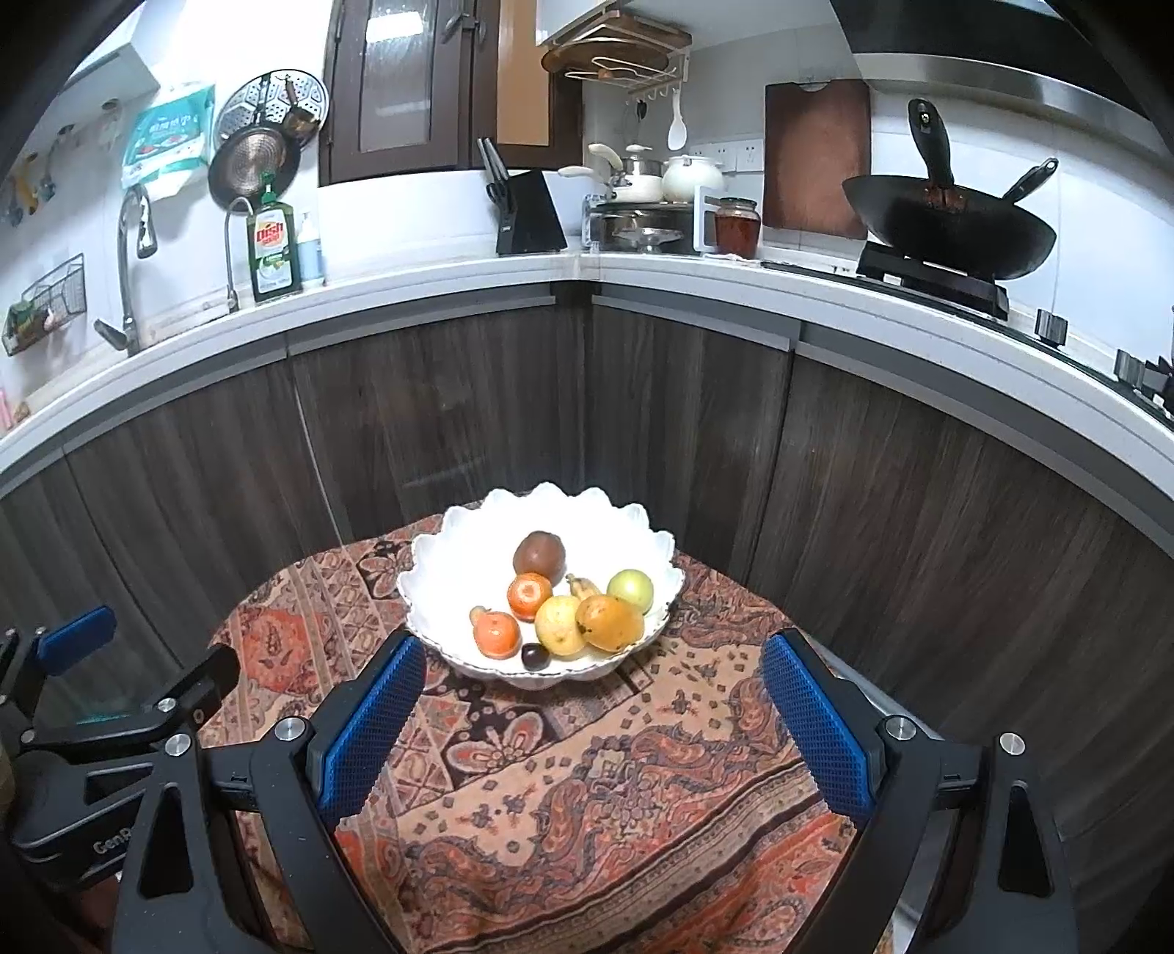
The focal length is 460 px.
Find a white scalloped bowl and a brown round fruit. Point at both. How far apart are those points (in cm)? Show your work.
White scalloped bowl: pixel (462, 568), depth ≈ 49.9 cm
Brown round fruit: pixel (540, 555), depth ≈ 48.1 cm
Difference in the image plane ≈ 9.4 cm
Depth difference = 49.9 - 48.1 = 1.8 cm
Distance = √(difference in the image plane² + depth difference²) = √(9.4² + 1.8²) = 9.6 cm
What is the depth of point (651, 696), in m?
0.385
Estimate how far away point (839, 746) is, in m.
0.070
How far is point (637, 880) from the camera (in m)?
0.240
